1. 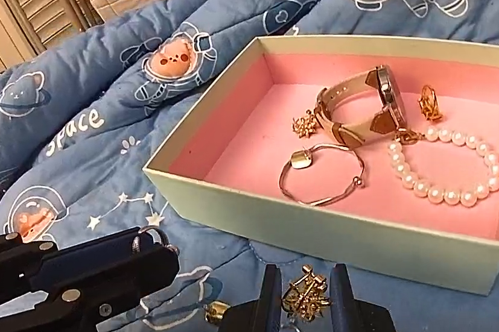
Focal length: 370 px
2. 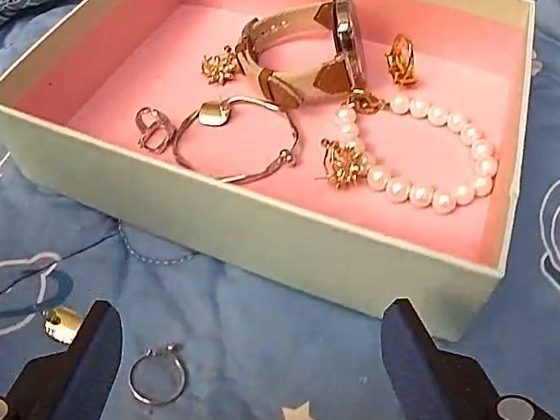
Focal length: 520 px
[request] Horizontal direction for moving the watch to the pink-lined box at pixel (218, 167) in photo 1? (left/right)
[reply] Left.
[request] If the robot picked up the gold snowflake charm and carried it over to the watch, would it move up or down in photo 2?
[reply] Up.
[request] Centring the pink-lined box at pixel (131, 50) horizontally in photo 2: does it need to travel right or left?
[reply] Right.
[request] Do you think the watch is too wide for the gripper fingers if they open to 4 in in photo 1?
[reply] Nope.
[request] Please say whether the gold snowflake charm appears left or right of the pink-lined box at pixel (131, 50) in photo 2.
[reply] Right.
